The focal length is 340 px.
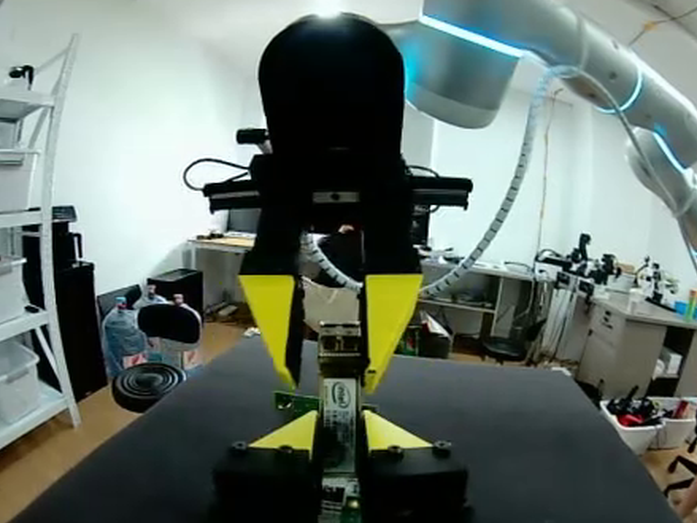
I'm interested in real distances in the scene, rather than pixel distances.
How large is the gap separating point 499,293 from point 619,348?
1210 millimetres

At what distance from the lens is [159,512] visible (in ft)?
0.651

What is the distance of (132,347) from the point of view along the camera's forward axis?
1555 millimetres

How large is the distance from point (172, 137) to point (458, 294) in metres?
2.677

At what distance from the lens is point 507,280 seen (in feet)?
8.435

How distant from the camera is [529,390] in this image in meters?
0.500

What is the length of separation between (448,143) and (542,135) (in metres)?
0.940

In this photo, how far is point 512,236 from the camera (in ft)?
9.005

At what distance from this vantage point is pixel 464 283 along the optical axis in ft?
8.808

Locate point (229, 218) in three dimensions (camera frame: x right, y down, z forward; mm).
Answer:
(-1202, -449, 3227)

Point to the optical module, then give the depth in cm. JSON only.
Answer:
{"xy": [337, 407], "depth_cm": 10.4}

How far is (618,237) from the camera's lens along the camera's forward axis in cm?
239.9

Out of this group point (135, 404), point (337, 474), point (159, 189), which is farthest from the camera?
point (159, 189)

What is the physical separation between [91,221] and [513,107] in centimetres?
349.8

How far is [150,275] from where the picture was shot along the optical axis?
7.350 ft

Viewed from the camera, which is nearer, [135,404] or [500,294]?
[135,404]

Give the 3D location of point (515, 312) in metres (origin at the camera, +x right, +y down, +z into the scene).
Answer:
(1.431, 0.411, 2.585)

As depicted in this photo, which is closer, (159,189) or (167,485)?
(167,485)
